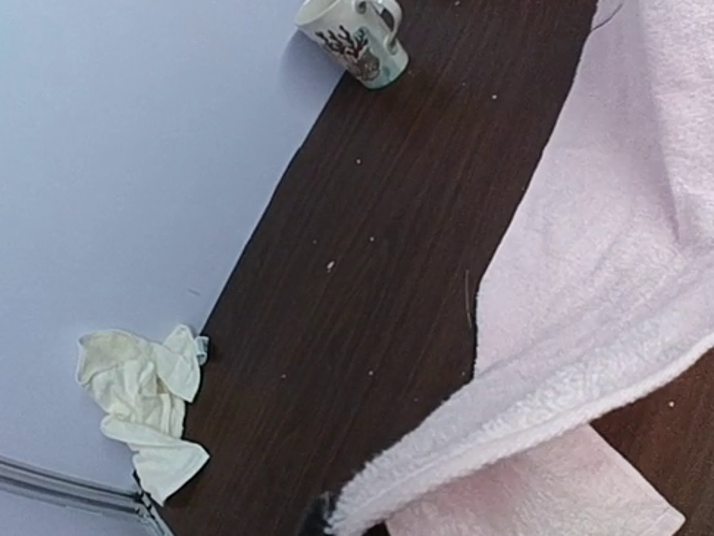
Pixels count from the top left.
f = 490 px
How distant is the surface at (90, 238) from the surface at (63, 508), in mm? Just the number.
342
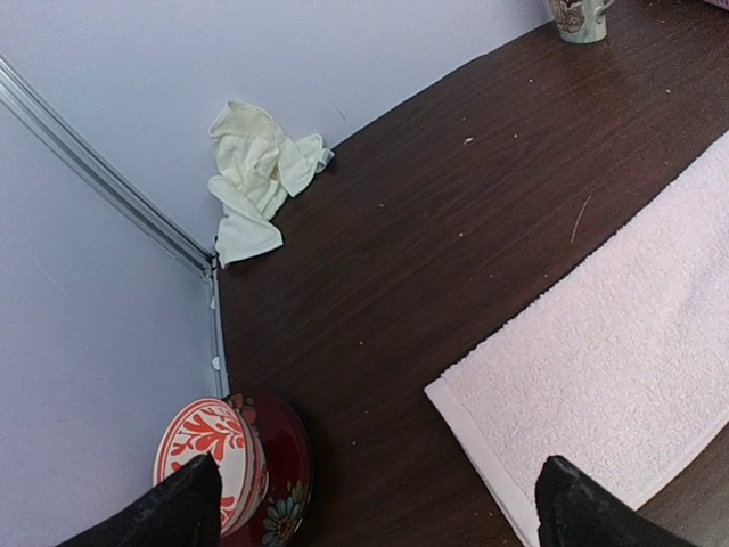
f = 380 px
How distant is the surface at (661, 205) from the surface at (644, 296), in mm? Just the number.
90
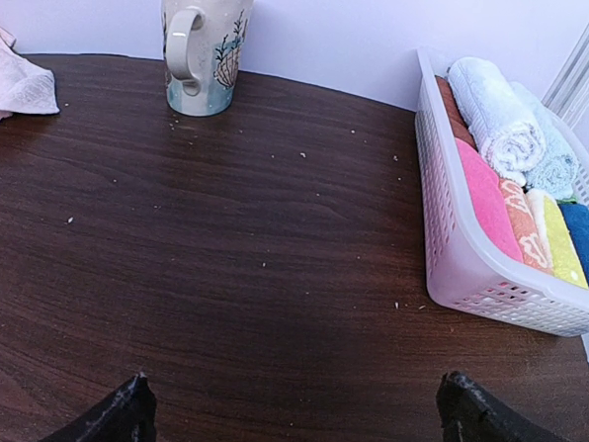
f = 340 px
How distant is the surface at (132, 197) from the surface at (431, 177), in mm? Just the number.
259
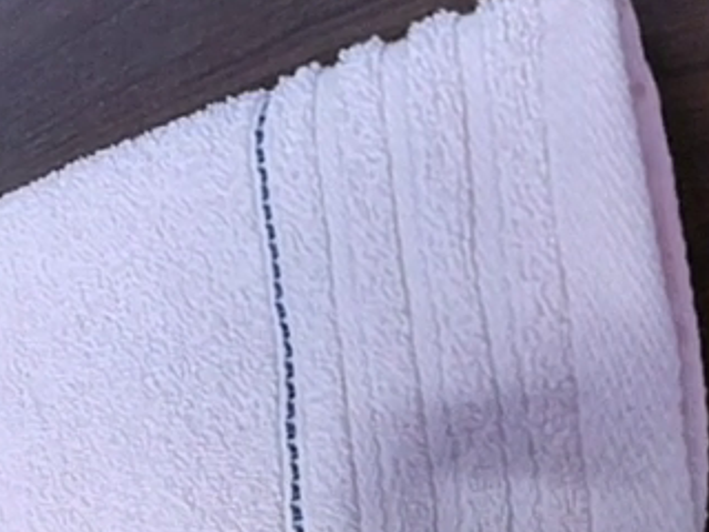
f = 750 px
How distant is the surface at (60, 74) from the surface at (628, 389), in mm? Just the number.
206
